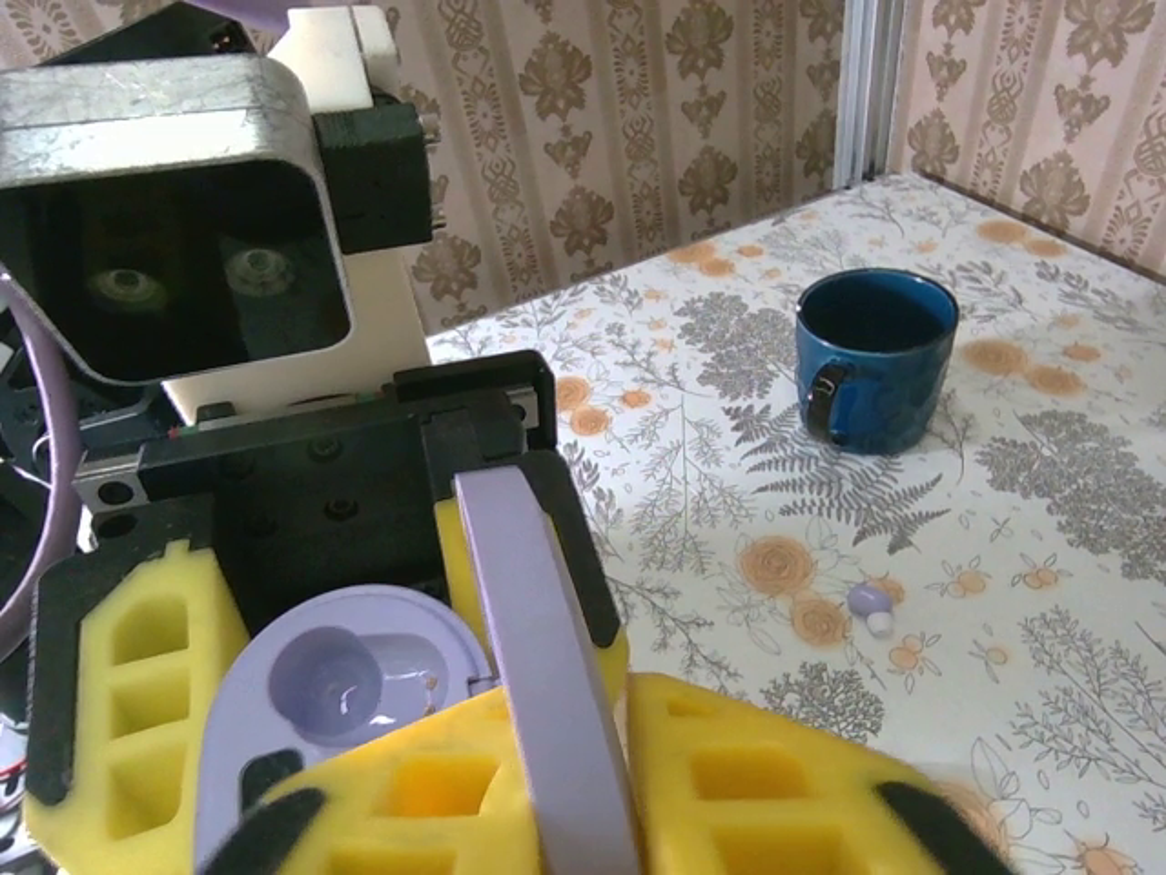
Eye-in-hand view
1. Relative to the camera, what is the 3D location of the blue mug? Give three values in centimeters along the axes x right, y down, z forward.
[15.5, -4.3, 38.3]
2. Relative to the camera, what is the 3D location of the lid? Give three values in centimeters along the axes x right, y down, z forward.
[-0.4, 2.1, 6.8]
